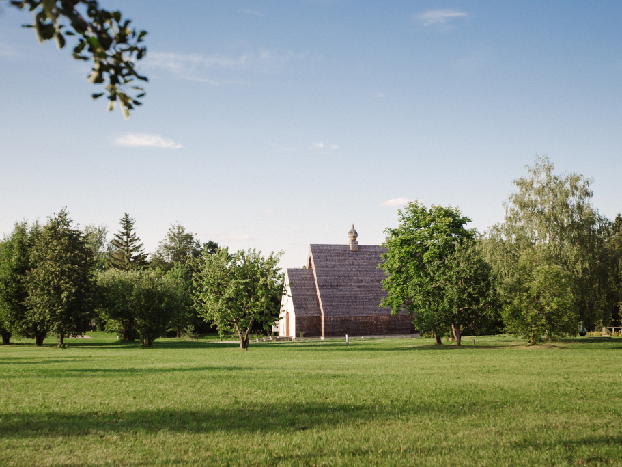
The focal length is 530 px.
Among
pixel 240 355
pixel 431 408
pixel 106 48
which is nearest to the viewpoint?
pixel 106 48

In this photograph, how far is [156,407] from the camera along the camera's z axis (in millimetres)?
11440

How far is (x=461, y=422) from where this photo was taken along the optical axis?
9.66 m

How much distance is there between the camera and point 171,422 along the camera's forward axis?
32.6 ft

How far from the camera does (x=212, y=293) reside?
1457 inches

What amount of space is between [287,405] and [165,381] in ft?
18.9

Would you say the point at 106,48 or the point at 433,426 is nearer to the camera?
the point at 106,48

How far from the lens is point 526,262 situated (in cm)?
3331

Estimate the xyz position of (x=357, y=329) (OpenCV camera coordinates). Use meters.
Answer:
(4.76, 9.79, 54.07)

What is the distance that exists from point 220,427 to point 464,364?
49.0 ft

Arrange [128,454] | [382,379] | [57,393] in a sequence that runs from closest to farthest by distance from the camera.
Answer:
[128,454], [57,393], [382,379]

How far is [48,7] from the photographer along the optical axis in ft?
10.6

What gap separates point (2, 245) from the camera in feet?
142

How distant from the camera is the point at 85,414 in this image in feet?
35.3

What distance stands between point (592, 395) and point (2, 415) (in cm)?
1305

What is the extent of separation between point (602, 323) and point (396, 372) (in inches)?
1730

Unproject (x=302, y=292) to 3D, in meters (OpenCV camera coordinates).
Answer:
(-0.94, 6.32, 56.94)

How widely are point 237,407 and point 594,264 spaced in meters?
38.2

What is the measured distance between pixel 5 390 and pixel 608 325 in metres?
59.6

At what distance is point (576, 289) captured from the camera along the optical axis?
130ft

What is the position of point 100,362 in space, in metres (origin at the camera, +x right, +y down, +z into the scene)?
(-9.63, 5.86, 24.37)

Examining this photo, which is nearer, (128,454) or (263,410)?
(128,454)

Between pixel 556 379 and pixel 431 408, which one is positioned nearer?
pixel 431 408
